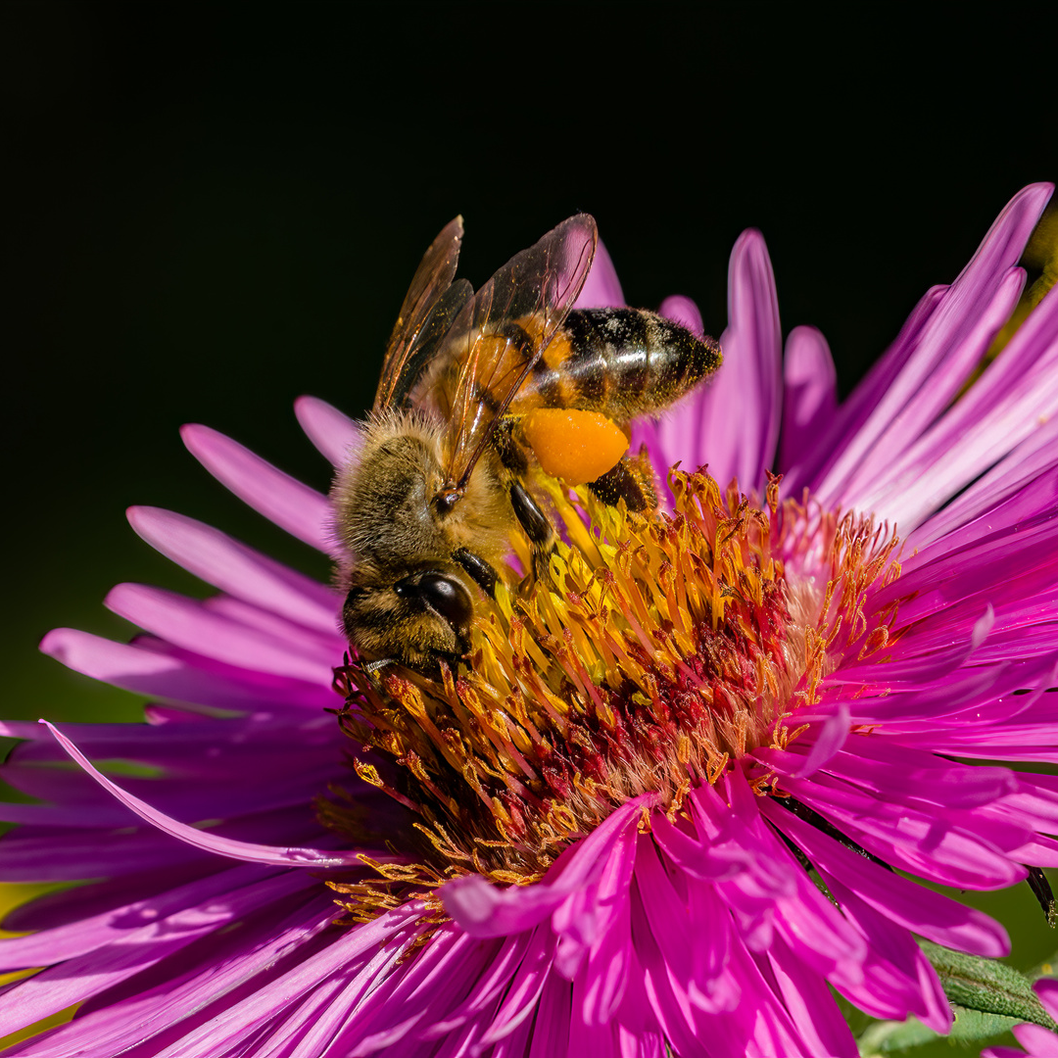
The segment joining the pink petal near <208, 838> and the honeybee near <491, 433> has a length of 1.3 cm.
